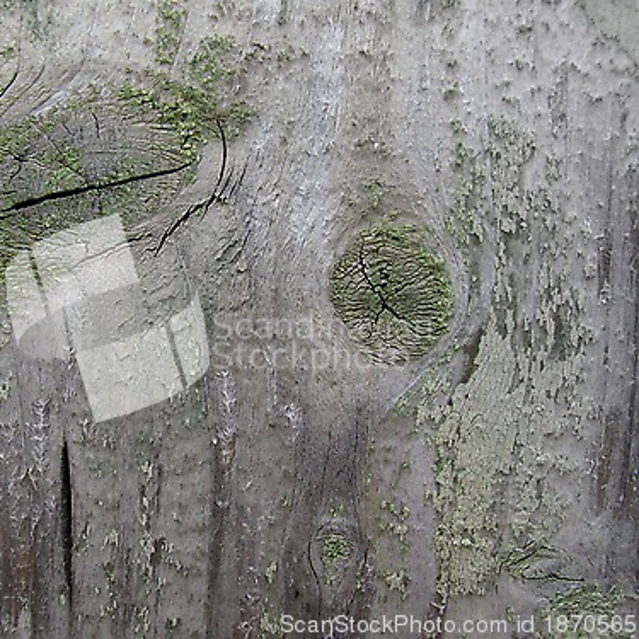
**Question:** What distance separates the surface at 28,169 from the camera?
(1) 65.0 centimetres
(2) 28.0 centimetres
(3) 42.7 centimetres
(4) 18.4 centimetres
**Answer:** 2

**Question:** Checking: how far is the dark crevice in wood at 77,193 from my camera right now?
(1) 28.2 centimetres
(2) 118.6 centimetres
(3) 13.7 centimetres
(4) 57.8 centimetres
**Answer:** 1

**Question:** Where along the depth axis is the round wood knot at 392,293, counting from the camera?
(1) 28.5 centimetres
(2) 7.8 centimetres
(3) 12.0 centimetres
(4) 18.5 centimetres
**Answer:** 1

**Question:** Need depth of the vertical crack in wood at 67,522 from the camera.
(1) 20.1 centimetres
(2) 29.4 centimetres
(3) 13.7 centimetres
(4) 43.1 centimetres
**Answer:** 2

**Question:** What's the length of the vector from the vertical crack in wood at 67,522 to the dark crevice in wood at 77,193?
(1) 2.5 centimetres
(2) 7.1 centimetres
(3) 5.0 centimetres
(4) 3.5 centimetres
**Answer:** 2

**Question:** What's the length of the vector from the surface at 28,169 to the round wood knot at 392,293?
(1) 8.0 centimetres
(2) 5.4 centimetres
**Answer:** 1

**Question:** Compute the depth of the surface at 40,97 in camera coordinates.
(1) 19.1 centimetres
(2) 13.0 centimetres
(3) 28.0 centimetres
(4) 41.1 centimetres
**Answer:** 3

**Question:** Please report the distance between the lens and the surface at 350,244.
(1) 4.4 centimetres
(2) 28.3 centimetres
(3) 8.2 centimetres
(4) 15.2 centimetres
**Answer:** 2

